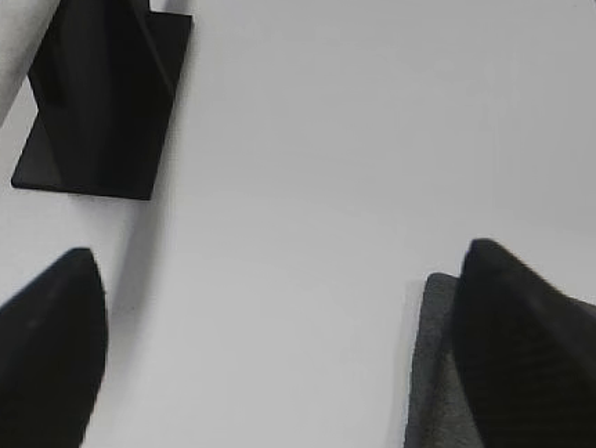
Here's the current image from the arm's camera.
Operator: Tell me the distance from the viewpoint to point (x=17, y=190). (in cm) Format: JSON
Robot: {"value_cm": 38.7}
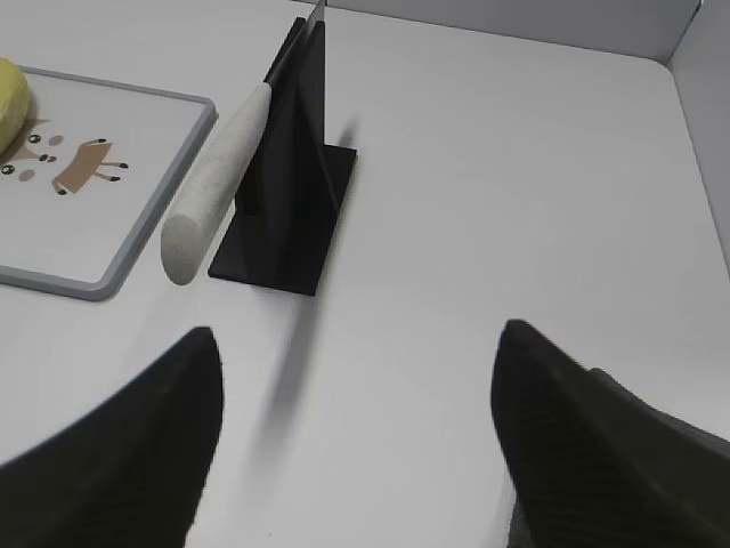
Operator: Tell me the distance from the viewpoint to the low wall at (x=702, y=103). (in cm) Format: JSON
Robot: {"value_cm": 54.8}
